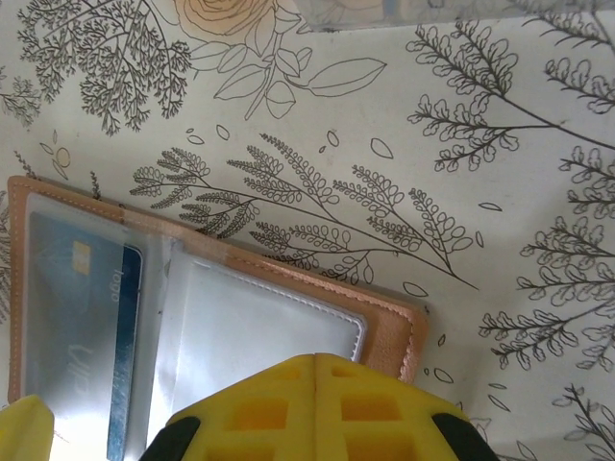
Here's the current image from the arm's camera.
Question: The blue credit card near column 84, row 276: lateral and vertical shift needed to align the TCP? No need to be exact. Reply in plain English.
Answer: Correction is 79 millimeters to the left and 3 millimeters up.

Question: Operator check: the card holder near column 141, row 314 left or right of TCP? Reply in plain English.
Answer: It's left for the card holder near column 141, row 314.

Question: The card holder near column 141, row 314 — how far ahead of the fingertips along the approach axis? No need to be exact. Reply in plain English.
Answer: 31 millimeters forward.

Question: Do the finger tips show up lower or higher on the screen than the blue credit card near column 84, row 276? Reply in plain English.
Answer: The finger tips are lower in the photo.

